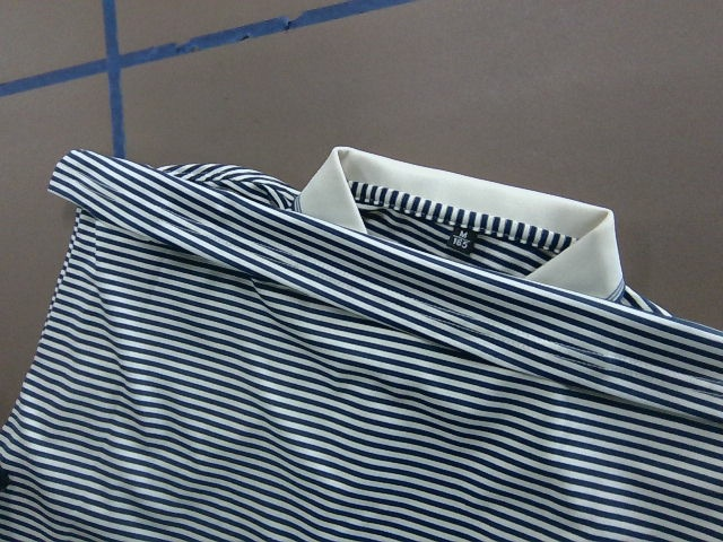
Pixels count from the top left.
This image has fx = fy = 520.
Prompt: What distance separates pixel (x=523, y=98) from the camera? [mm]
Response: 304 millimeters.

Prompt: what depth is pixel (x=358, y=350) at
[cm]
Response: 29.3 centimeters.

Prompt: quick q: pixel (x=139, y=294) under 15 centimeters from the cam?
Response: No.

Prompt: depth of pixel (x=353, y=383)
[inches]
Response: 11.7 inches.

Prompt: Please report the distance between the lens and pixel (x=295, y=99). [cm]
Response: 32.8 centimeters.

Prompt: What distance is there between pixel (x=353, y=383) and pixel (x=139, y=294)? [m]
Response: 0.145 meters.

